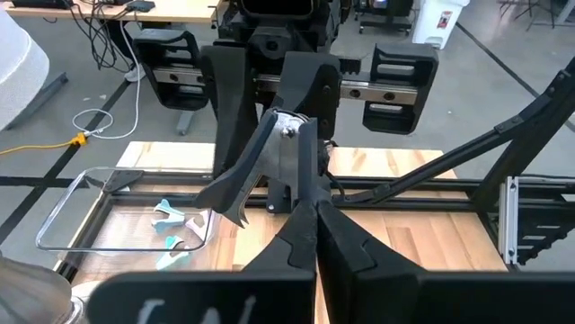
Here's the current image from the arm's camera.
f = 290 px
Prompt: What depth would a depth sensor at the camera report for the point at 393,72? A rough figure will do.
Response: 171 millimetres.

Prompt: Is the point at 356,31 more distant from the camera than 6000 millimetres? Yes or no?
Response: No.

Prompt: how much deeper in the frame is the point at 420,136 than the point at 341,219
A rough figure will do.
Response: 2034 millimetres.

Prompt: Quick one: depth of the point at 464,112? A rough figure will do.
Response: 2375 millimetres.

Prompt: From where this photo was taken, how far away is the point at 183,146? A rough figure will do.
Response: 690 millimetres.

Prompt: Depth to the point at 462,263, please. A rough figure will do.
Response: 504 millimetres.

